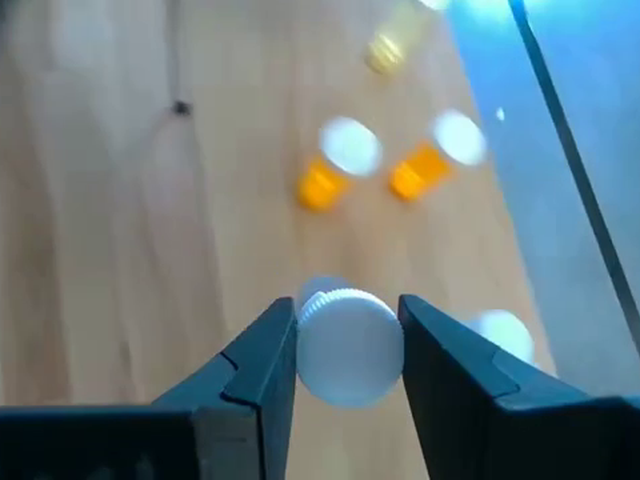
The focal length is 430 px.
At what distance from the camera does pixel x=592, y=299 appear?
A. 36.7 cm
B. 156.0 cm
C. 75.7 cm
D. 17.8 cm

B.

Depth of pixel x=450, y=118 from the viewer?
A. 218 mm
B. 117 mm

A.

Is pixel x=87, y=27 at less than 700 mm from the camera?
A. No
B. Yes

B.

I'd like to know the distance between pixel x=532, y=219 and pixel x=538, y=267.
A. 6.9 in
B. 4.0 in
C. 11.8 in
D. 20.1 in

A.

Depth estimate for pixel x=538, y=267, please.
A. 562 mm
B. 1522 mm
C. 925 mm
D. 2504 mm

B.

